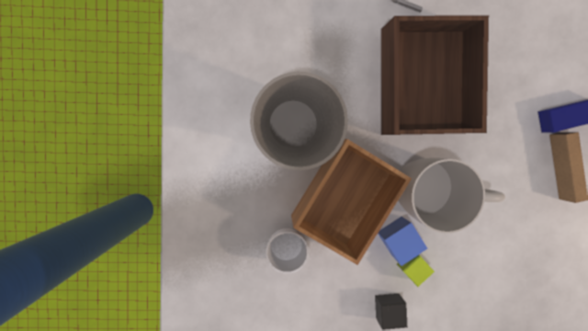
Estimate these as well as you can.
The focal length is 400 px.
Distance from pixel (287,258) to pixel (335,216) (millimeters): 75mm
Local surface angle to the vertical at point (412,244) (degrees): 90 degrees
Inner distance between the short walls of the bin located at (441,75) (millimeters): 110mm
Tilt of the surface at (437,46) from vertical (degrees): 90 degrees
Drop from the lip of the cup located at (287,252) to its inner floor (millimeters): 29mm
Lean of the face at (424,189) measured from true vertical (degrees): 90 degrees
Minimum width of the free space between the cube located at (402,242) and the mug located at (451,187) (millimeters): 5mm
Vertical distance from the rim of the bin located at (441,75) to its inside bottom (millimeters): 47mm
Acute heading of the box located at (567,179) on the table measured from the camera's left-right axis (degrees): 78 degrees
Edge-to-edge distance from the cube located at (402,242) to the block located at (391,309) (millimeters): 46mm
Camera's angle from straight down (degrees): 5 degrees
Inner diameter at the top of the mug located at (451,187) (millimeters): 71mm
